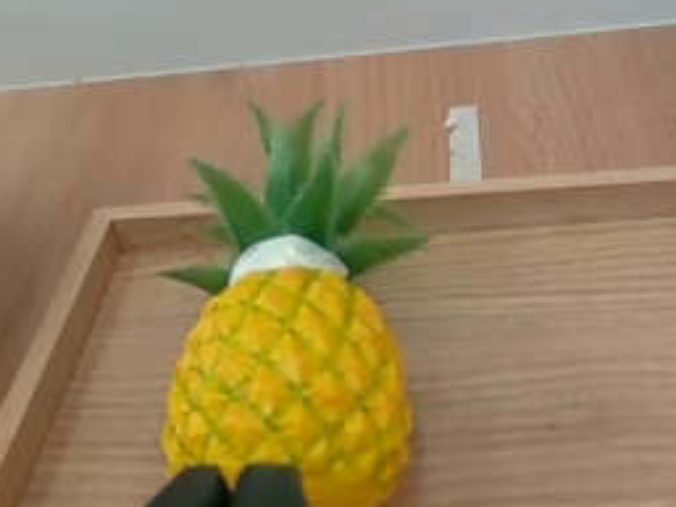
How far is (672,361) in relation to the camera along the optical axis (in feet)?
0.932

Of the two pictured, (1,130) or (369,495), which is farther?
(1,130)

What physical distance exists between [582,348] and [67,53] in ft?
1.023

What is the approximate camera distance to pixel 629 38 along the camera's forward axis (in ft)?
1.500

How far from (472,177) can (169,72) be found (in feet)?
0.600

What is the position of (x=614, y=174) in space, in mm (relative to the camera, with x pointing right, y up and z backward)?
(91, 26, -333)

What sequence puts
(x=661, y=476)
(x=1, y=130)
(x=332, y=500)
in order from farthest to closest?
(x=1, y=130), (x=661, y=476), (x=332, y=500)

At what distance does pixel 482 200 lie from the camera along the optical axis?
0.338 m

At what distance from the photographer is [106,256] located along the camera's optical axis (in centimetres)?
35.2

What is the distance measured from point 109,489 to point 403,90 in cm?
23.6

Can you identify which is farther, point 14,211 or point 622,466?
point 14,211

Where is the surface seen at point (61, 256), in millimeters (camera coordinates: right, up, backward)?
(-104, -1, -386)

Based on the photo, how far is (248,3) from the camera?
1.544ft

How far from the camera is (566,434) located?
0.269m

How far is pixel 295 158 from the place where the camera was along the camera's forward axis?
296mm

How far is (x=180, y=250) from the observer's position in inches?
14.15

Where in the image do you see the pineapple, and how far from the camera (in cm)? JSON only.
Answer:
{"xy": [293, 369], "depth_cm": 22.3}

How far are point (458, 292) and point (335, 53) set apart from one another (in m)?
0.200
